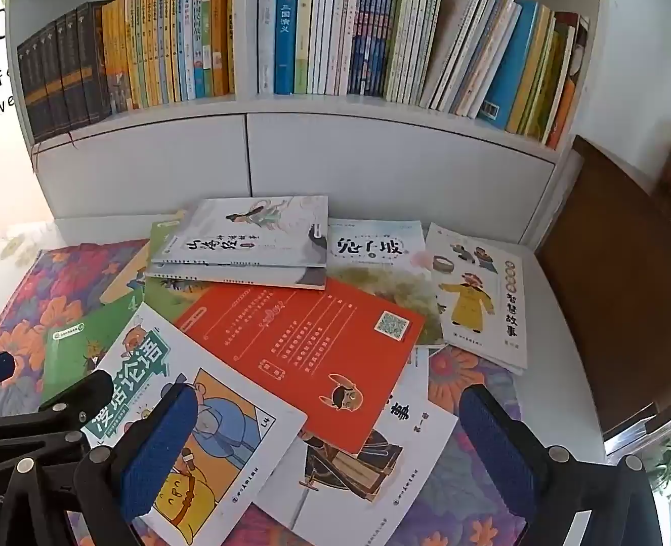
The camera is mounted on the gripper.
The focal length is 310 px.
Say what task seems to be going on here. Tidying or sorting books
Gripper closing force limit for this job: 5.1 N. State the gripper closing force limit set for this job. The gripper closing force limit is 5.1 N.
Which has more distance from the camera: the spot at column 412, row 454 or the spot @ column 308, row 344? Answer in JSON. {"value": "spot @ column 308, row 344"}
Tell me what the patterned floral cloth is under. The floral cloth is under the loose pile of books.
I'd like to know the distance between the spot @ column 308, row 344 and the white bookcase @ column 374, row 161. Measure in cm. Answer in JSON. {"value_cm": 28.5}
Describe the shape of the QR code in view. The QR code is square.
